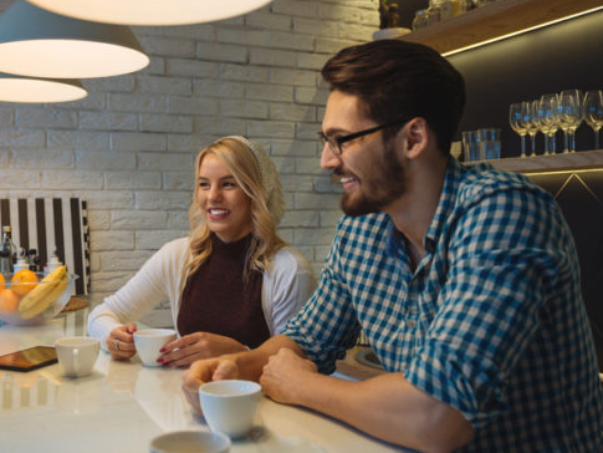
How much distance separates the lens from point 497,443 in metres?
1.16

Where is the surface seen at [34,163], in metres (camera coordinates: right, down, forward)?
(-1.28, -0.30, 2.97)

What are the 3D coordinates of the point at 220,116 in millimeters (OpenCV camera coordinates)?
(-436, -591, 3437)

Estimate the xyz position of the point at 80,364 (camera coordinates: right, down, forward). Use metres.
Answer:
(-0.44, 0.27, 1.26)

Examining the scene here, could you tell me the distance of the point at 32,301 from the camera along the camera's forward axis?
1831mm

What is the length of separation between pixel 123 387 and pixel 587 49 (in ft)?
7.53

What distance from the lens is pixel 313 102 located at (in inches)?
147

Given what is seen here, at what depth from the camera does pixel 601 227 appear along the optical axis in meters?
2.63

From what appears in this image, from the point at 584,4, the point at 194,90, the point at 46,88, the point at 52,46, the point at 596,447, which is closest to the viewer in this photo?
the point at 596,447

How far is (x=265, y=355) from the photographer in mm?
1340

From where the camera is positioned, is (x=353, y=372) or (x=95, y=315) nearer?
(x=95, y=315)

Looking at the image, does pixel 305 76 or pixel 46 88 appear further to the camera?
pixel 305 76

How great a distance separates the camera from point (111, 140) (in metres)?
3.15

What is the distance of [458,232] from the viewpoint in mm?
1159

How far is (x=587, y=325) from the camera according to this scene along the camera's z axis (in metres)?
1.24

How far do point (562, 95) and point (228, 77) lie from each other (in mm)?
1711

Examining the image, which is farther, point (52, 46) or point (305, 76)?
point (305, 76)

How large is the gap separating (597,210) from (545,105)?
1.62 ft

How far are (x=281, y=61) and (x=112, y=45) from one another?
221 centimetres

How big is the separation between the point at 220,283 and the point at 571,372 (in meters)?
1.14

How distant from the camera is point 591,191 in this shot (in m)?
2.67

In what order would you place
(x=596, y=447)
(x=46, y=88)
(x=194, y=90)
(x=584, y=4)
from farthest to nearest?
(x=194, y=90)
(x=584, y=4)
(x=46, y=88)
(x=596, y=447)

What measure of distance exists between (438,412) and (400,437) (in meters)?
0.06
